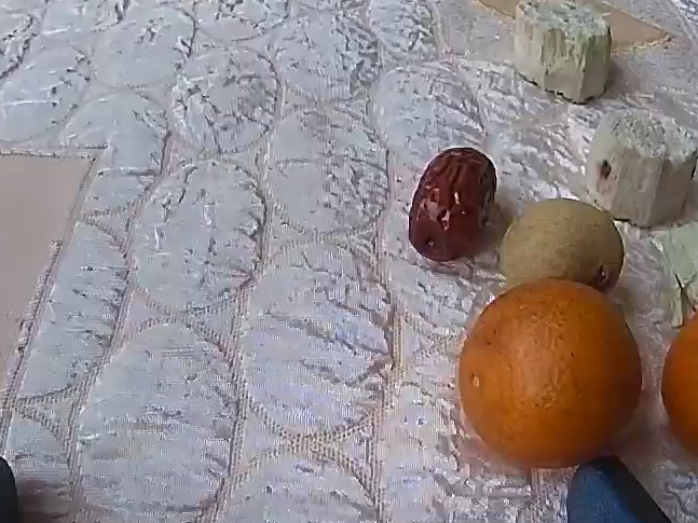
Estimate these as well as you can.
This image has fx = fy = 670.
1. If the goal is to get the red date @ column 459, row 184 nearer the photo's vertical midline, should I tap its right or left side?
Right
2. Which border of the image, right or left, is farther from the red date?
Left
